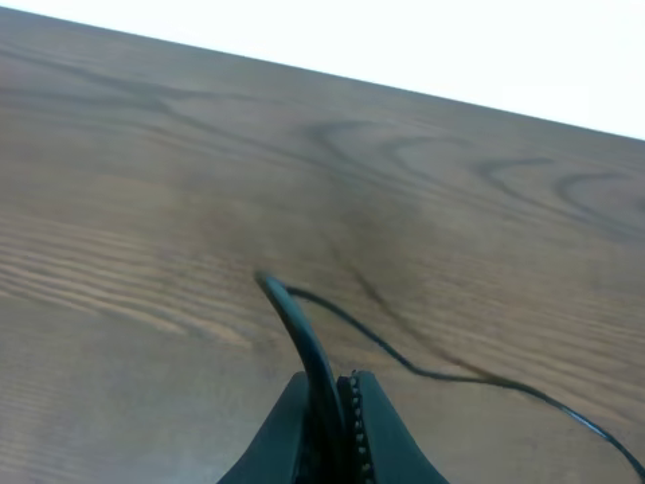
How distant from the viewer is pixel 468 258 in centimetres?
44.6

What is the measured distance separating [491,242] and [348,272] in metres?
0.16

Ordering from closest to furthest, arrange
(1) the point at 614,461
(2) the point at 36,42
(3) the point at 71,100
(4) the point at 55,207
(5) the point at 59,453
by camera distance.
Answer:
1. (5) the point at 59,453
2. (1) the point at 614,461
3. (4) the point at 55,207
4. (3) the point at 71,100
5. (2) the point at 36,42

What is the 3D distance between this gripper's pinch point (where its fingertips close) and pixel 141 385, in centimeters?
32.6

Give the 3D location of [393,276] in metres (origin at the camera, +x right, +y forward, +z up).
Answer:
(0.070, 0.431, -0.034)

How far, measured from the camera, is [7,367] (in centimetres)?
36.8

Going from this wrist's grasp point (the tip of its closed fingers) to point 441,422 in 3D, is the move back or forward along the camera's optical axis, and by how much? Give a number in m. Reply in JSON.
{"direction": "forward", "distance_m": 0.277}

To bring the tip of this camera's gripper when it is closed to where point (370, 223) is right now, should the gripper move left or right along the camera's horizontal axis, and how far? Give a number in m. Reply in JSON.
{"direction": "right", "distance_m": 0.049}

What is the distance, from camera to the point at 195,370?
378 millimetres

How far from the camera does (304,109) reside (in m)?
0.52

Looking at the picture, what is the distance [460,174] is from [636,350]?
250 mm

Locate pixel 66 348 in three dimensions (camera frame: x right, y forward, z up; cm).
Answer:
(-22.0, 37.8, -9.2)

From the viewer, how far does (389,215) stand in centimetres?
46.2

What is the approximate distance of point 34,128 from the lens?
1.576 ft

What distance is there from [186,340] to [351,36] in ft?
1.22

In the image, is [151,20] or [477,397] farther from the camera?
[151,20]

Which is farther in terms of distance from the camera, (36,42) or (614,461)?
(36,42)

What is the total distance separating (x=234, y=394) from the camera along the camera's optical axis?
371mm

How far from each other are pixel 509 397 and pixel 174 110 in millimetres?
461

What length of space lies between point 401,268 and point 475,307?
8.1 cm

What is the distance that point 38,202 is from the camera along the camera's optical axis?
0.44m

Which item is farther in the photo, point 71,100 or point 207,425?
point 71,100

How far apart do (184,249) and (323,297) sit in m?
0.14

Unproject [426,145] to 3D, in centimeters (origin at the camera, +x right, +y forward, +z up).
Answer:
(12.3, 50.9, 11.3)

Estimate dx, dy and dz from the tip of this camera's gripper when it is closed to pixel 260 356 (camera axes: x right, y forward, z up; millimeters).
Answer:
(-56, 292, -68)

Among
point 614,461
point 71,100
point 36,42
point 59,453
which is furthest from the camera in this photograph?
point 36,42

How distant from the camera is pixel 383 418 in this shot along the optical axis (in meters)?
0.07
